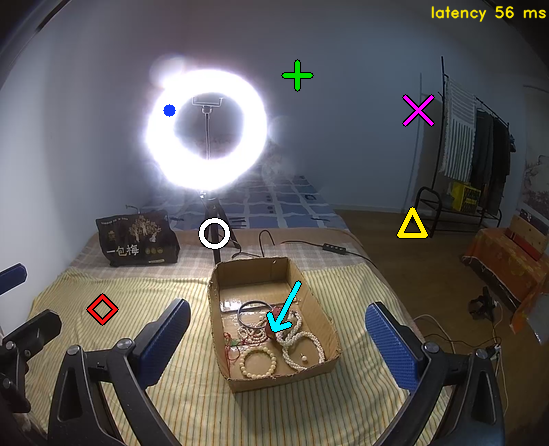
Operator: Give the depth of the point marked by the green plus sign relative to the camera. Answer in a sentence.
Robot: It's 132.3cm away.
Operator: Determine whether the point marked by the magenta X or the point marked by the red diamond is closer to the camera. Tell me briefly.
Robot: the point marked by the red diamond
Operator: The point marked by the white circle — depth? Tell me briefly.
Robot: Estimated at 51.9cm.
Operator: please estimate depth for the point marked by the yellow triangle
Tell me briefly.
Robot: Roughly 174.8cm.
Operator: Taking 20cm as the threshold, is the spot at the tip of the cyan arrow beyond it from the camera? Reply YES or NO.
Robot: YES
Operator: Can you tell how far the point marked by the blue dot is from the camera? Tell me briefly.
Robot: Roughly 36.5cm.
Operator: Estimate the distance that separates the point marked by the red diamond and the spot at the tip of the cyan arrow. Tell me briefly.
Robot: About 39.4cm.
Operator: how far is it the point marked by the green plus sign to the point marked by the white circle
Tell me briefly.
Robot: Best guess: 156.0cm.
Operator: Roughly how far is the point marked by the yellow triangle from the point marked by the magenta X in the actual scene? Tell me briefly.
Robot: Best guess: 114.2cm.
